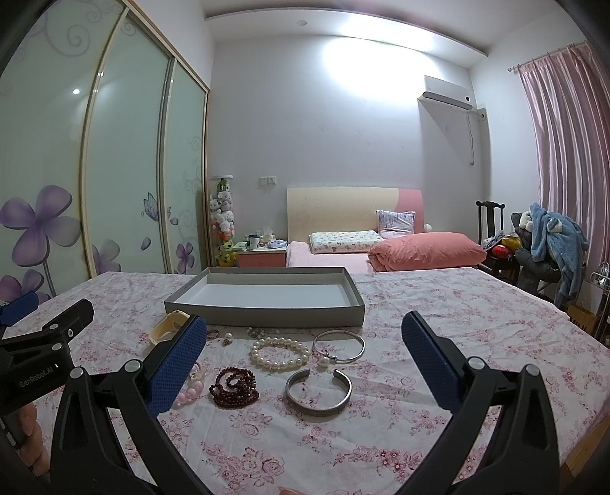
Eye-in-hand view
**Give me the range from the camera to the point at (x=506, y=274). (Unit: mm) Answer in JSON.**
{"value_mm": 1694}

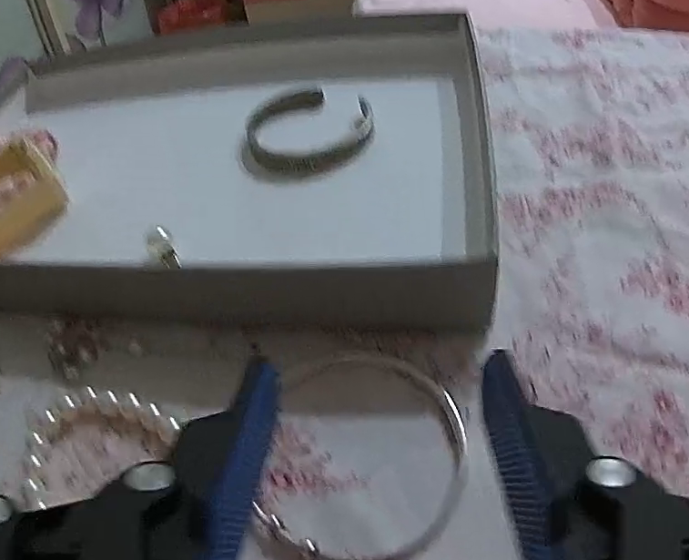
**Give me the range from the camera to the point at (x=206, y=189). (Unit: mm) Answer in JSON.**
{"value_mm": 261}

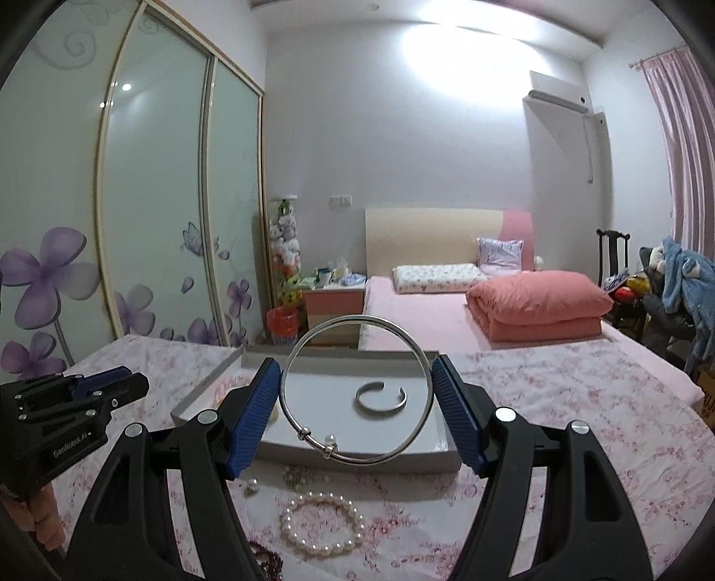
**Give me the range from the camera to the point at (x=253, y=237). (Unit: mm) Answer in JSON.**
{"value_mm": 2082}

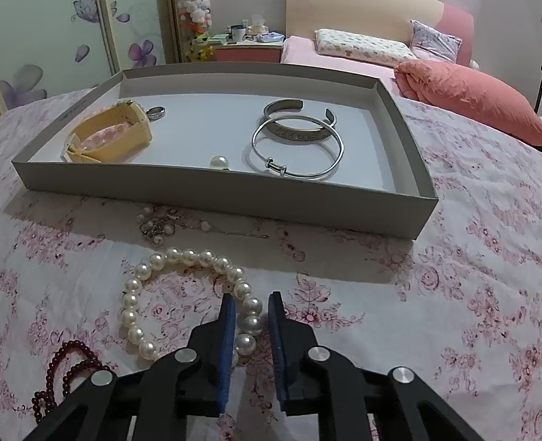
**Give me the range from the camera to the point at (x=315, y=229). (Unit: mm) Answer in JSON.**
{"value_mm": 159}

